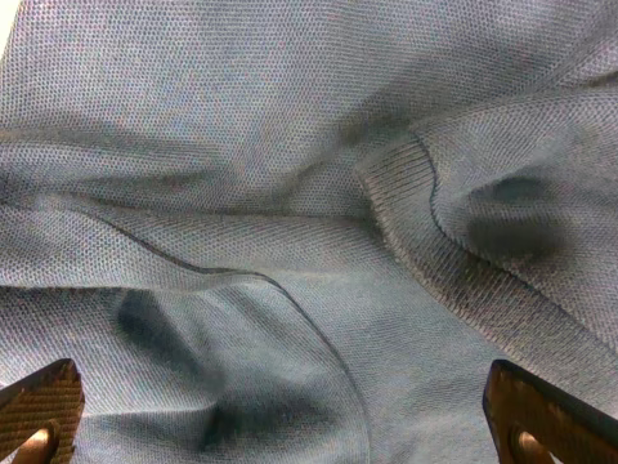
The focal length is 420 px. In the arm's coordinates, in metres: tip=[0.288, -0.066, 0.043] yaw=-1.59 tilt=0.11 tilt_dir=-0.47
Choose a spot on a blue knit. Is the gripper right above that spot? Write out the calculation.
Blue knit: at (299, 221)
Going straight down, the gripper lands at: (277, 276)
Error right in the image ≈ 0.008 m
Error up in the image ≈ 0.020 m
Image right, in the arm's axes = (cos(yaw), sin(yaw)) = (cos(-1.59), sin(-1.59)) = (-0.019, -1.000)
Image up, in the arm's axes = (-sin(yaw), cos(yaw)) = (1.000, -0.019)
Move = error right × image right + error up × image up = 0.008 × (-0.019, -1.000) + 0.020 × (1.000, -0.019) = (0.020, -0.008) m
Target = tip + move = (0.288, -0.066) + (0.020, -0.008) = (0.308, -0.074) m
Distance to move = √(0.020² + (-0.008)²) = 0.022 m
Lined up (within 0.02 m)? 0.022 ≥ 0.02, so no
